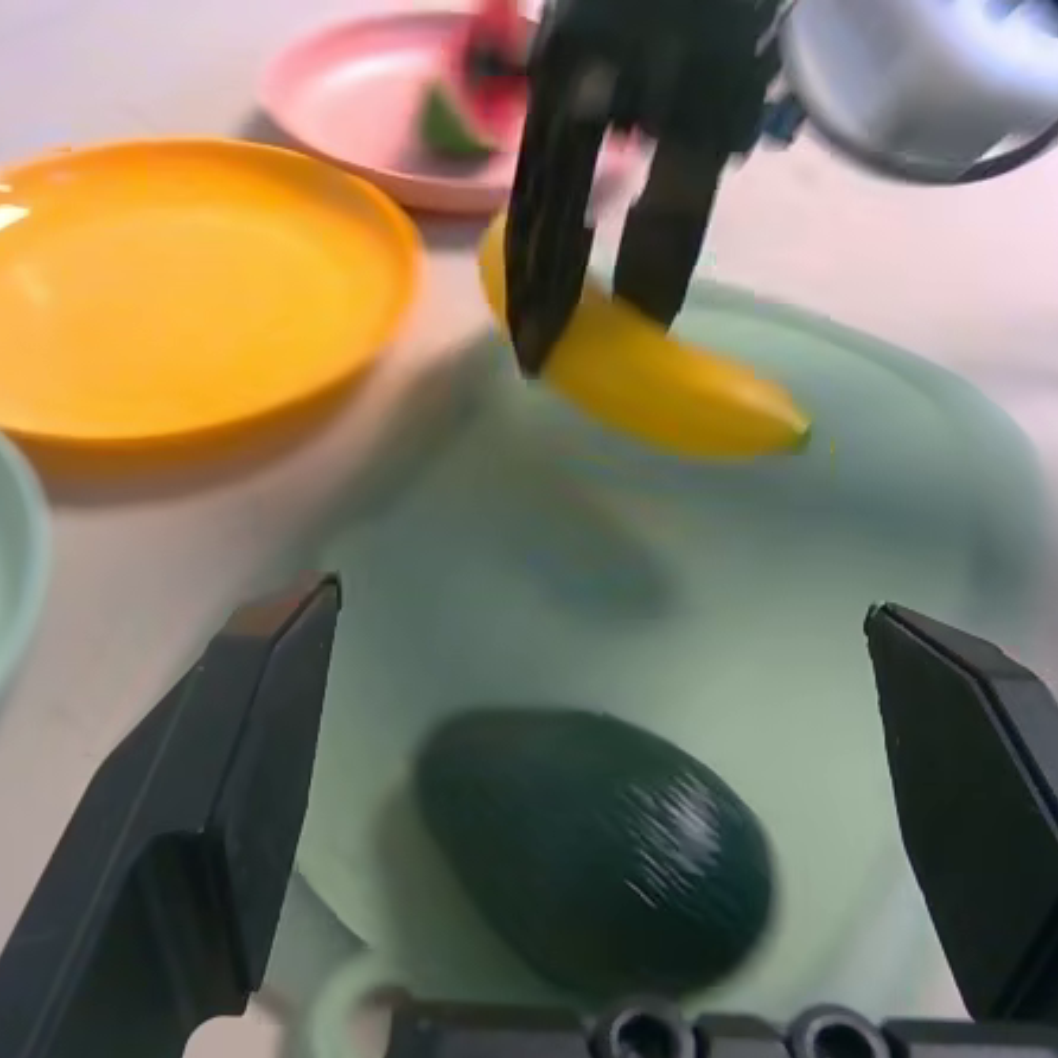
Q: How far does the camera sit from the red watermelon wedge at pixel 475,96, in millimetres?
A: 433 millimetres
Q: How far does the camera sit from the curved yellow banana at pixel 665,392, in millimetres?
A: 286 millimetres
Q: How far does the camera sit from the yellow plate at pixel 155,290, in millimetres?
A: 377 millimetres
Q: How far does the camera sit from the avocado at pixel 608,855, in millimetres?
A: 177 millimetres
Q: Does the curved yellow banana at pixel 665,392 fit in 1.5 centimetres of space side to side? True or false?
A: false
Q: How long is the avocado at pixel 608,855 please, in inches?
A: 3.0 inches
